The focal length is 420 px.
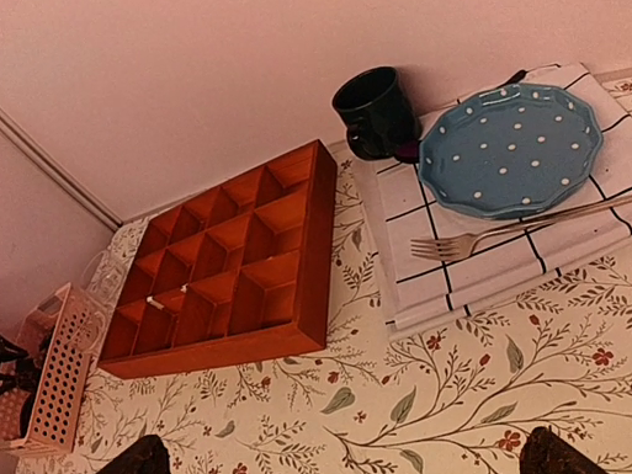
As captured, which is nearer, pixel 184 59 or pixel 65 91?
pixel 184 59

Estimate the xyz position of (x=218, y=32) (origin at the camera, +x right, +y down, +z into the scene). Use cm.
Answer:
(-13.4, -27.5, 51.1)

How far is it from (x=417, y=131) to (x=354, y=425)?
1.119 ft

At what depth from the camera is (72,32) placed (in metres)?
0.537

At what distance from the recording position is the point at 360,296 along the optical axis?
0.405 metres

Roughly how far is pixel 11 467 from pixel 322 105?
33.78 inches

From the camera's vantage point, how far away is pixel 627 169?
0.310 metres

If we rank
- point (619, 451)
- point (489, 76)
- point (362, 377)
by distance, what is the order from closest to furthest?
point (619, 451) → point (362, 377) → point (489, 76)

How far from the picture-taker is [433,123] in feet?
1.652

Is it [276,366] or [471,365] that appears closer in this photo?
[471,365]

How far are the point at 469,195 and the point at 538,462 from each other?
34.1 centimetres

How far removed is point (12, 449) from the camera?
0.483m

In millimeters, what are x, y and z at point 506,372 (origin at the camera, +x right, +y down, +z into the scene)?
(142, 102, 281)

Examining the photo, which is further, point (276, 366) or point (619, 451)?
point (276, 366)

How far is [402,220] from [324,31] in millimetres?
259

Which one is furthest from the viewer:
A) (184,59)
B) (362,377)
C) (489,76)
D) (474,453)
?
(184,59)

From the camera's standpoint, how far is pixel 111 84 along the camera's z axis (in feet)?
2.008

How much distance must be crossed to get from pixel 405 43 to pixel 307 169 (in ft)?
0.679

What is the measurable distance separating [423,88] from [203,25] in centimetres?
30.6

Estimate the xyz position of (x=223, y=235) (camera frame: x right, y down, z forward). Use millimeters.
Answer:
(-121, -2, 541)

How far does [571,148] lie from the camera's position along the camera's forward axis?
0.352 m

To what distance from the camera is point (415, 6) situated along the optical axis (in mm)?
430

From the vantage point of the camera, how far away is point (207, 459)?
37.8 centimetres
